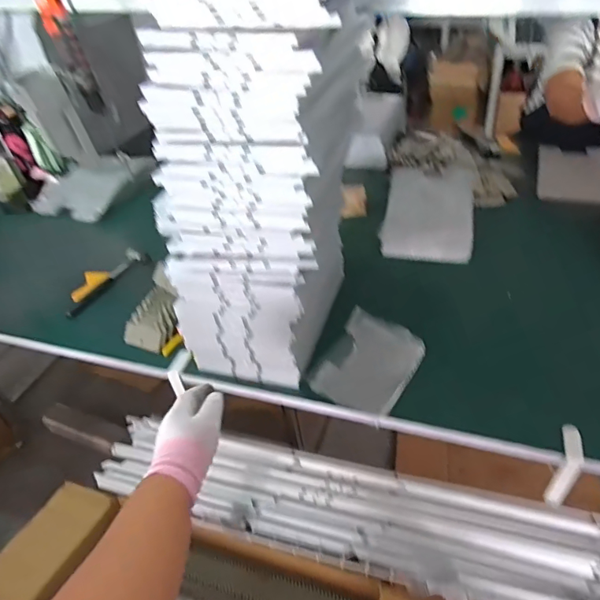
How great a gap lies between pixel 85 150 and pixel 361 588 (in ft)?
2.911

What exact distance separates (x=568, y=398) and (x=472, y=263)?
38.2cm

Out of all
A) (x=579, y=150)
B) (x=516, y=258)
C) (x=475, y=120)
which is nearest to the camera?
(x=516, y=258)

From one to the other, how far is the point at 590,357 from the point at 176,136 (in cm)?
91.3

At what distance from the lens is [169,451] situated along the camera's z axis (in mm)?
476

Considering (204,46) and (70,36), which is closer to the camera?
(204,46)

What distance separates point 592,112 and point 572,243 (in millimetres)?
277

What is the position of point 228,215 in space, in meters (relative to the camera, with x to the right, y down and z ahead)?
(-0.098, -0.118, 0.675)

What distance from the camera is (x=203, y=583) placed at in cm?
86.7

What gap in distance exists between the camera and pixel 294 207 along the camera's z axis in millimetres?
639

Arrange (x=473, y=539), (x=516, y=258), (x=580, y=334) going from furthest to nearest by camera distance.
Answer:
1. (x=516, y=258)
2. (x=580, y=334)
3. (x=473, y=539)

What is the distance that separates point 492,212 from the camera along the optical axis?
119.1 centimetres

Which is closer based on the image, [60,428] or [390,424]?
[390,424]

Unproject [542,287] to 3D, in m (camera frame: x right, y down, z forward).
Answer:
(0.554, -0.027, 1.022)

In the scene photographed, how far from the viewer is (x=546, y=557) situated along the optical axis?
0.708 m

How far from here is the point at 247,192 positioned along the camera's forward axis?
2.127ft

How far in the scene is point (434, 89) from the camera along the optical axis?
8.323 feet

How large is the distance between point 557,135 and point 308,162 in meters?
1.197

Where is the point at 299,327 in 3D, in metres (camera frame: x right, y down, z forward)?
(0.001, 0.045, 0.750)

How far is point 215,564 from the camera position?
0.848 metres

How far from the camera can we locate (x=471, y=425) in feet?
3.526

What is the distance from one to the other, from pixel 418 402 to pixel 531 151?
863 mm

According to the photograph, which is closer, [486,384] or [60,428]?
[486,384]
